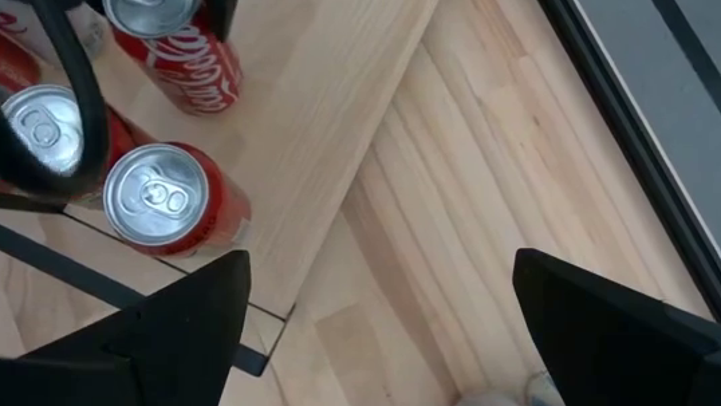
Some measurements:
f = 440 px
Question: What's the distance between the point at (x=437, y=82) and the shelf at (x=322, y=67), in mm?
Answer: 121 millimeters

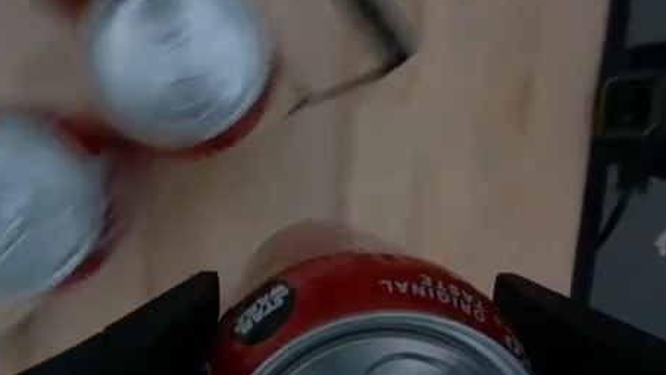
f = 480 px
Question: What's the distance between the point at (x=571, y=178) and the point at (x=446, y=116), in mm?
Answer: 119 millimeters

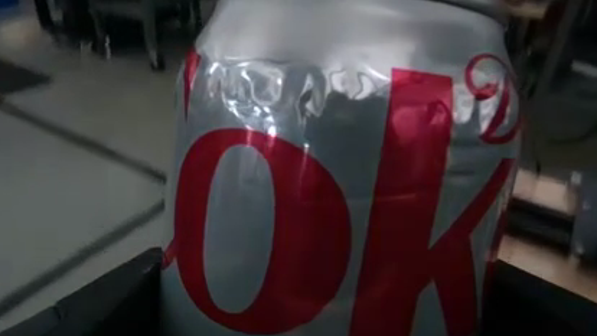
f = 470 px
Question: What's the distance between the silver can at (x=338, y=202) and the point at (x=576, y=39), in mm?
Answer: 3179 millimeters

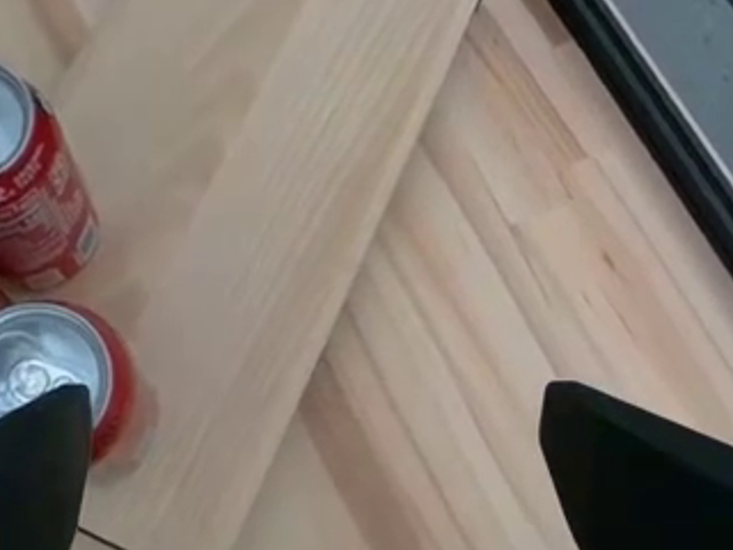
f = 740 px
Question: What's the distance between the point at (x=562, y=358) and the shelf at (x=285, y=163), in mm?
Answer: 197 millimeters

